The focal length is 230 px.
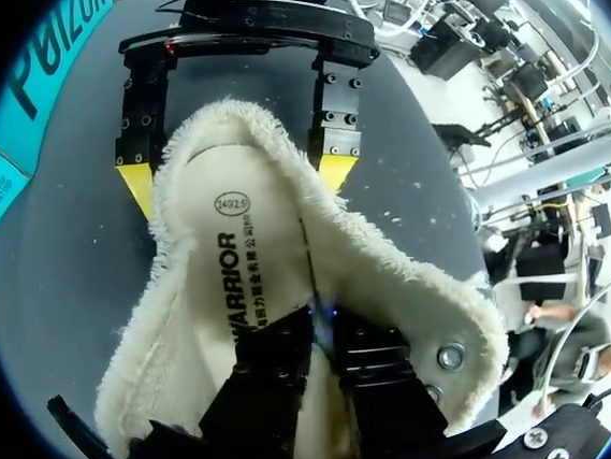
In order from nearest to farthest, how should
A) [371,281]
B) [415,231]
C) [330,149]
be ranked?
[371,281] → [330,149] → [415,231]

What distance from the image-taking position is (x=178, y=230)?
0.298 feet

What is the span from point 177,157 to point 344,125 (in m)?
0.082

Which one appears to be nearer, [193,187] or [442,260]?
[193,187]

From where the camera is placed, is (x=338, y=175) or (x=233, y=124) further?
(x=338, y=175)

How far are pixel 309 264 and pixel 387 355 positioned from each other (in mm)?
60

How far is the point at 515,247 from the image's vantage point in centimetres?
62.9

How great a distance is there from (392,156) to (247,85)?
13.0 centimetres

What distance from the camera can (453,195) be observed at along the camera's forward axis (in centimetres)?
19.1

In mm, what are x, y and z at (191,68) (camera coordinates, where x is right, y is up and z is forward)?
(-96, 131, 134)

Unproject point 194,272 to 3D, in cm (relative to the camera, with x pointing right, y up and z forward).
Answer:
(-5.3, -2.0, 9.7)

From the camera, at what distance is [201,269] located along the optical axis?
0.099 metres

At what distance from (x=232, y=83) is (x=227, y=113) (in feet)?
0.259

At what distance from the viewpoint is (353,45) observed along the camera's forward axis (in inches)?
3.34

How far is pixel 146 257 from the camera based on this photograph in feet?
0.350

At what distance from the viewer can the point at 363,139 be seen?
16.5cm

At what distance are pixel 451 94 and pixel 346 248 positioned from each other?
2.579 m

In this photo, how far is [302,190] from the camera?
0.102 m

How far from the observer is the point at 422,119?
202mm

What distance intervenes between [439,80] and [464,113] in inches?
17.15

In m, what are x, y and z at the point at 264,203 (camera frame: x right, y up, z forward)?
(-0.020, 0.013, 0.110)

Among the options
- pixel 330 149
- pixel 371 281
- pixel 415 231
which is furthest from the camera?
pixel 415 231

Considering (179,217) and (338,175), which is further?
(338,175)
